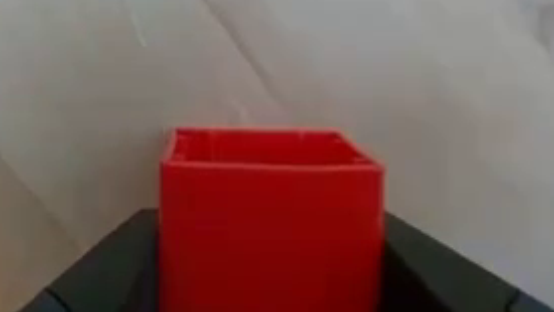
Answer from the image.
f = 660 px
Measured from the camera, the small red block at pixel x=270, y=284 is 9.1 centimeters away.
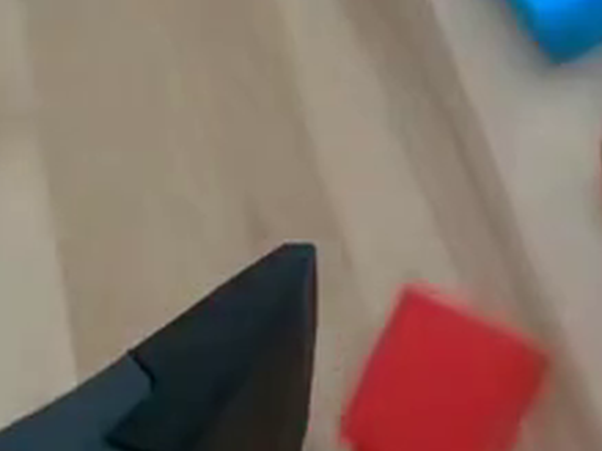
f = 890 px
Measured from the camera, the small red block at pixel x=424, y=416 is 19.3 centimeters away.
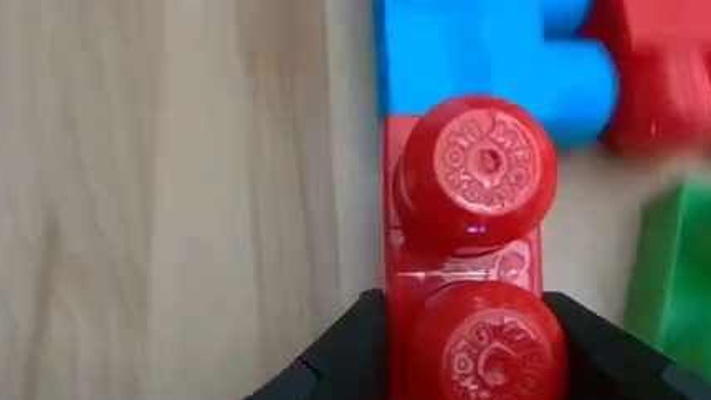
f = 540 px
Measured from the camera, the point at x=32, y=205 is 14.2 centimeters away.
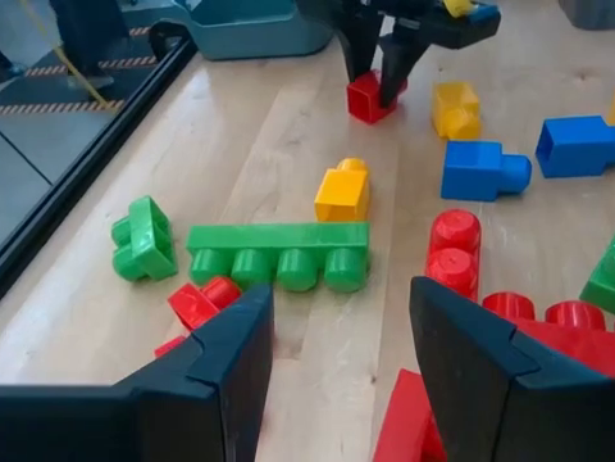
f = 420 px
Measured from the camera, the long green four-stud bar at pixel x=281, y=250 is 27.4 centimeters away.
